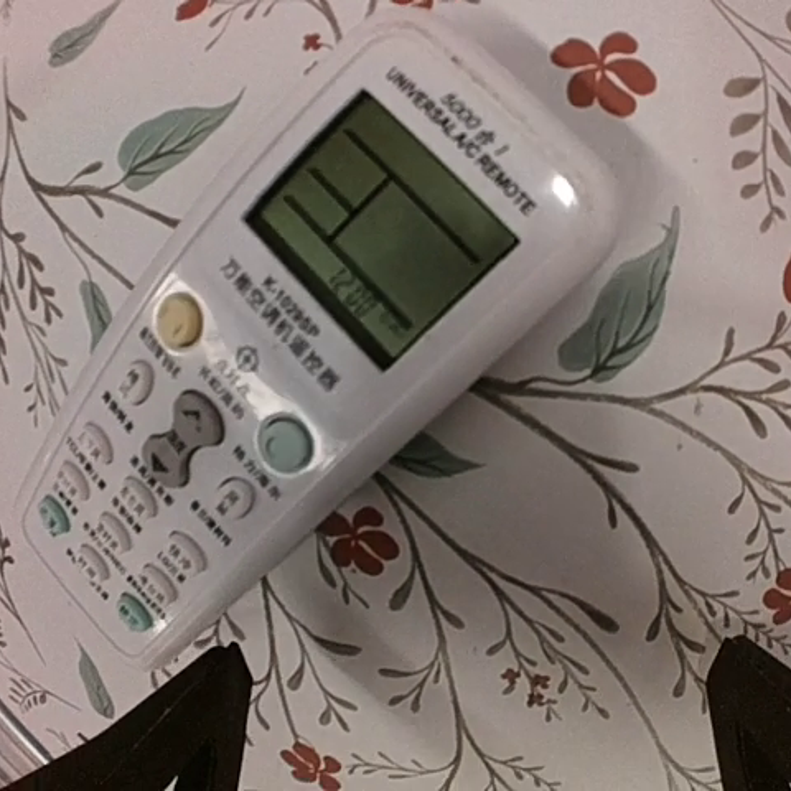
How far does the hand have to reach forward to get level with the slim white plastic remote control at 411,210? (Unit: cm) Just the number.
1.2
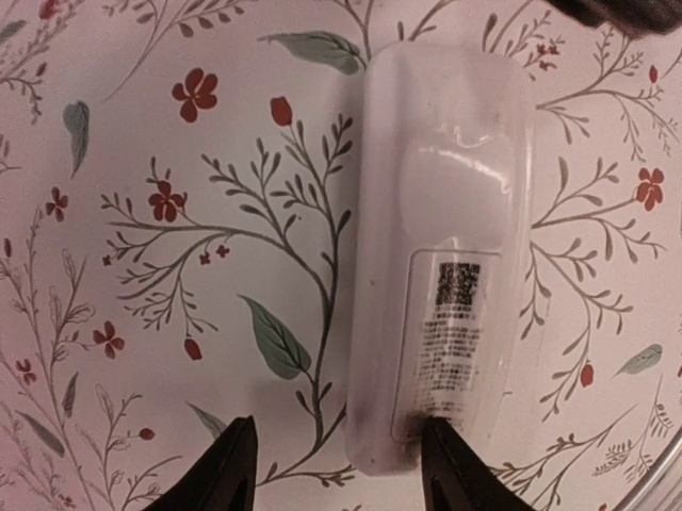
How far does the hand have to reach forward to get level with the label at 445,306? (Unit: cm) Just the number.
1.2
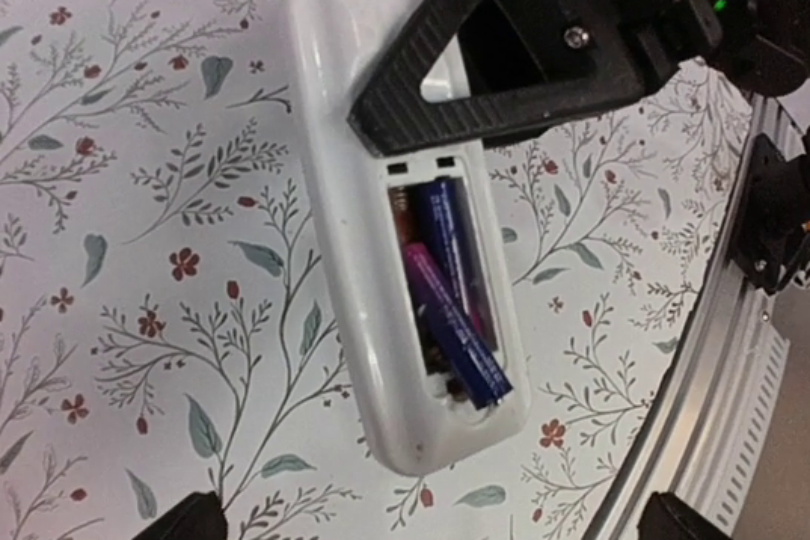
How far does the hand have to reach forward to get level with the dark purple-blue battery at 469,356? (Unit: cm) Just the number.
3.7
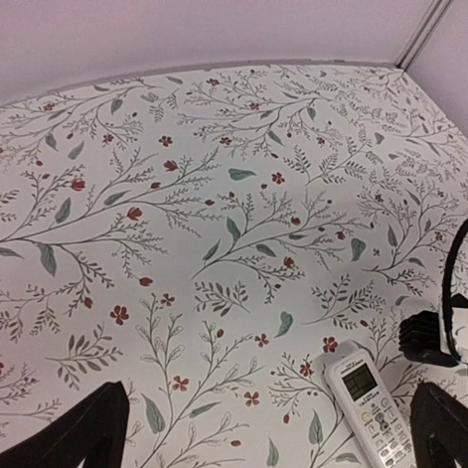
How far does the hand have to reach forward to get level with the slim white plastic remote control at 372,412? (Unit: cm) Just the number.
11.4
